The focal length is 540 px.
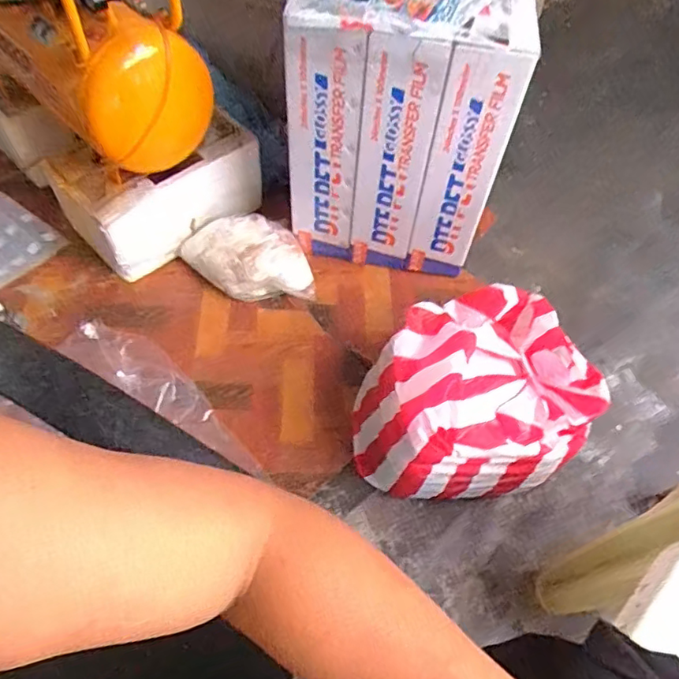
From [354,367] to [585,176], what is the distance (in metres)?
1.141

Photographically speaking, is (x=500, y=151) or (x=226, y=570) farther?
(x=500, y=151)

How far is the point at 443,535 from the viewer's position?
3.741 feet

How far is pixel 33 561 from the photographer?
0.200m

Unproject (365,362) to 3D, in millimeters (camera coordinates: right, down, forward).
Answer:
(67, 58, 1386)

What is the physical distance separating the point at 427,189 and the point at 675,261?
36.34 inches

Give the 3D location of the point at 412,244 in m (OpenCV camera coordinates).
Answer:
(0.198, -0.256, 1.458)

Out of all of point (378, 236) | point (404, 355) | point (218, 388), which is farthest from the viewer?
point (378, 236)

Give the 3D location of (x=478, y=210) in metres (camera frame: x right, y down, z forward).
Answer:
(0.339, -0.313, 1.316)

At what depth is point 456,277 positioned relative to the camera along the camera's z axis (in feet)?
4.974

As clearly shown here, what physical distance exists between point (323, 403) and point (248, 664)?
789 millimetres

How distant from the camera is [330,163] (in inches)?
50.23

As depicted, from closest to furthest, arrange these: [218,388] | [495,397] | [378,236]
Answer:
[495,397], [218,388], [378,236]

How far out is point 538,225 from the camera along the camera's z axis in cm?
174.0

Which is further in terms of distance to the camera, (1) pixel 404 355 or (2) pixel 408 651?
(1) pixel 404 355

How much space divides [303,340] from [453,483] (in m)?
0.548

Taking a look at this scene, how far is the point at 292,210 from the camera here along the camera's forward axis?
56.49 inches

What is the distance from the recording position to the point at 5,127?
5.255 ft

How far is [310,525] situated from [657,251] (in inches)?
68.82

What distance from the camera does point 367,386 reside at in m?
1.232

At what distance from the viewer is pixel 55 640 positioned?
225 millimetres

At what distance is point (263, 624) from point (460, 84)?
100.8 centimetres

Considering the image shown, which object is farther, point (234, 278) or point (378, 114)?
point (234, 278)
